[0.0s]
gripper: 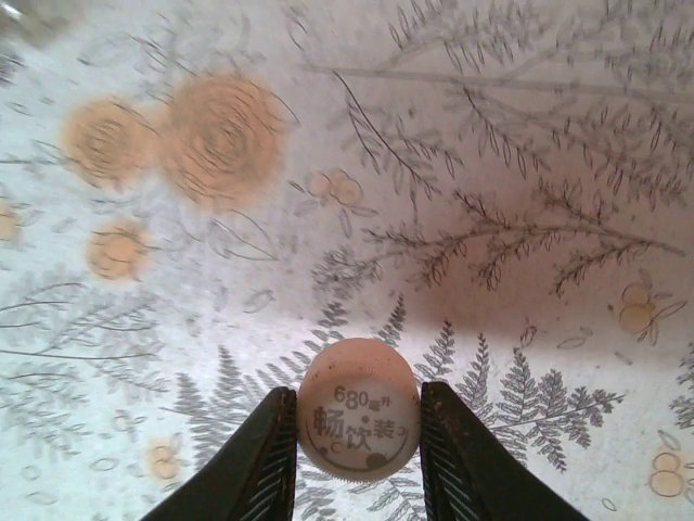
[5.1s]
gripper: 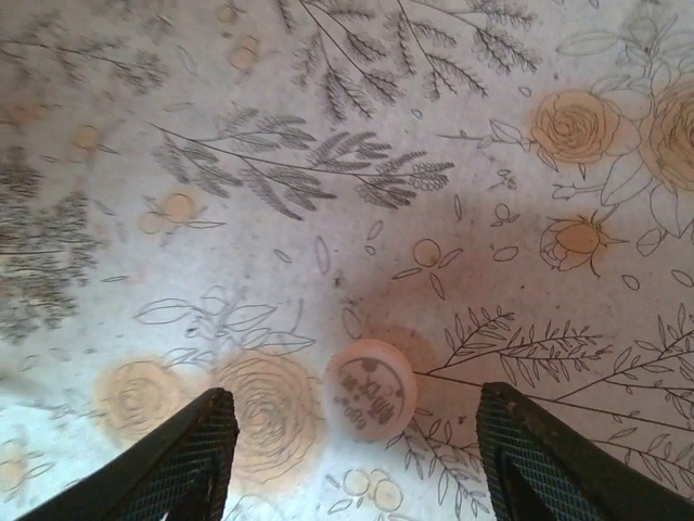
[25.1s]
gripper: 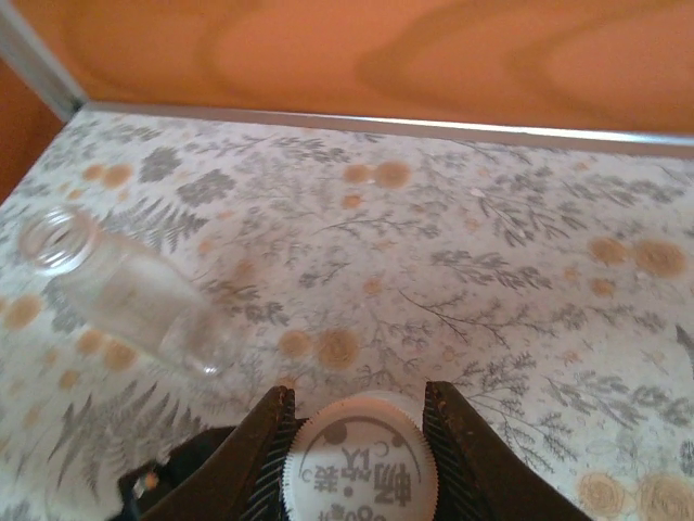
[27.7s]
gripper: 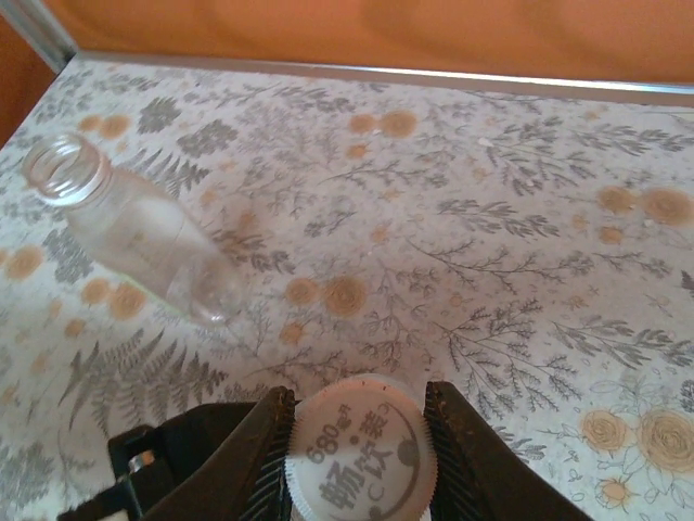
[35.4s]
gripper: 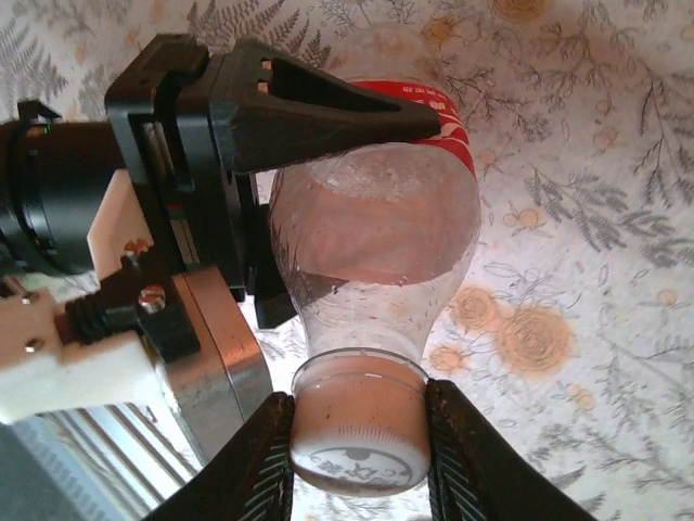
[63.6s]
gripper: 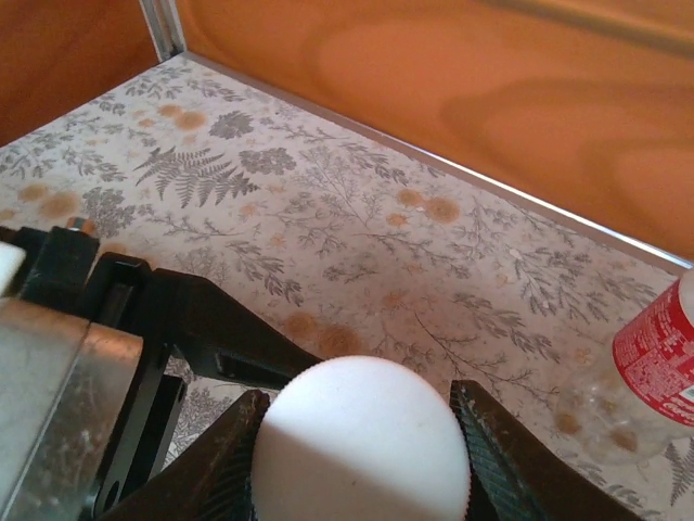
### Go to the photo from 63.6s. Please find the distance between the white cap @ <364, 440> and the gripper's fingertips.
2.0 centimetres

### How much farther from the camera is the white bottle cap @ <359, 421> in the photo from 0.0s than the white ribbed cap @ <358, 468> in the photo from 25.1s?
2.1 centimetres

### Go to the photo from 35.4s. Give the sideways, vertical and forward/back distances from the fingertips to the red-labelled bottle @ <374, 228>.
0.5 centimetres to the right, then 2.9 centimetres up, then 3.6 centimetres forward

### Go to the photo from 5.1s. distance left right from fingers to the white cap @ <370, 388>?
0.4 centimetres to the right

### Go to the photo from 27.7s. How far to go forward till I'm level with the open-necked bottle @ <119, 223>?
16.6 centimetres

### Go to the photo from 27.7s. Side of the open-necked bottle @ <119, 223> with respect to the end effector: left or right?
Left

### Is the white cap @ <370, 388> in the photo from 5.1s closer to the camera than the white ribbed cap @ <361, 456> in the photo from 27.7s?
No

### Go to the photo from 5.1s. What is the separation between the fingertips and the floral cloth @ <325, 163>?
8.5 centimetres

